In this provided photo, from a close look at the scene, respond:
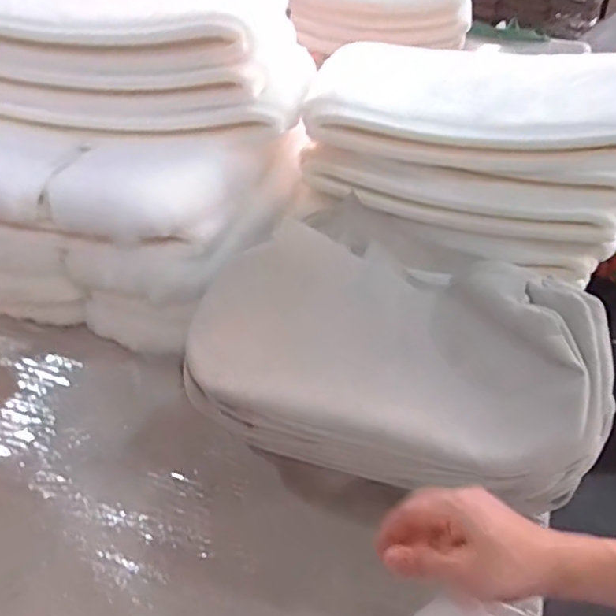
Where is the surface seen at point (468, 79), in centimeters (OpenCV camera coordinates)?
(22.6, -32.0, 84.1)

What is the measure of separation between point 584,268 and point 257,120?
1.669 ft

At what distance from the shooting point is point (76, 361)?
0.94m

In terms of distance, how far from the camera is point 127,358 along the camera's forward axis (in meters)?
0.91

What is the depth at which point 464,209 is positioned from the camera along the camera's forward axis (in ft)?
2.77

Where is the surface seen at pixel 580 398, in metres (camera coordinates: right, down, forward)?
(0.276, 0.092, 0.584)

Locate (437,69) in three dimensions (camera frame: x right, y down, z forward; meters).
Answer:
(0.190, -0.346, 0.874)

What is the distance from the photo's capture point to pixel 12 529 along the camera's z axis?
29.87 inches

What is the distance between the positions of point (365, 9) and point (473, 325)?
3.830 ft

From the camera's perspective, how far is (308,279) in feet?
2.44

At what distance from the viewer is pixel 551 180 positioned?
739mm

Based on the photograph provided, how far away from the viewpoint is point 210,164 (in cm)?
79.1

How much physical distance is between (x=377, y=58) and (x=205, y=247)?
0.40 m

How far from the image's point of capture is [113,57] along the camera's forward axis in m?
0.81

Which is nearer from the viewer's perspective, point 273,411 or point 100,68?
point 273,411

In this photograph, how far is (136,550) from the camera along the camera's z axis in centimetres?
71.4

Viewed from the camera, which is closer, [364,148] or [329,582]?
[329,582]

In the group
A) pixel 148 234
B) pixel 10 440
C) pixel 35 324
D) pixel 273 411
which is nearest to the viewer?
pixel 273 411

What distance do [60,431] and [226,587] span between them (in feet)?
1.11

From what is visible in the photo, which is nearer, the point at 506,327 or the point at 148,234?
the point at 506,327

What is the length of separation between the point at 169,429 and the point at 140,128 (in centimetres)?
41.5

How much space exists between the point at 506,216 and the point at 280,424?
0.43 m

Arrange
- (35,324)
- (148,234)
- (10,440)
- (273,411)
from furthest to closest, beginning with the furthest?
(35,324) > (10,440) > (148,234) > (273,411)
